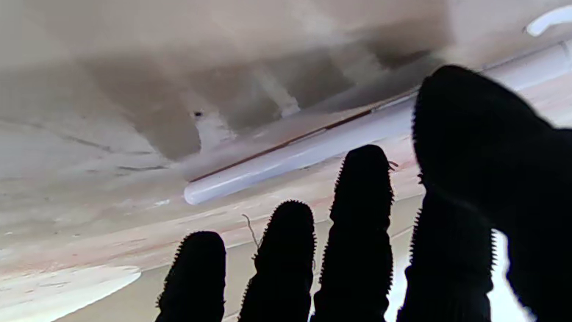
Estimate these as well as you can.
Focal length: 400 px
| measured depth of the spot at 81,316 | 0.369 meters |
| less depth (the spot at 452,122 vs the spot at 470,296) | the spot at 452,122 |
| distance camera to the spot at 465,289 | 0.102 meters |
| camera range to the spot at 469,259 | 0.107 meters |
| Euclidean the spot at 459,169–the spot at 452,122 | 0.010 meters |
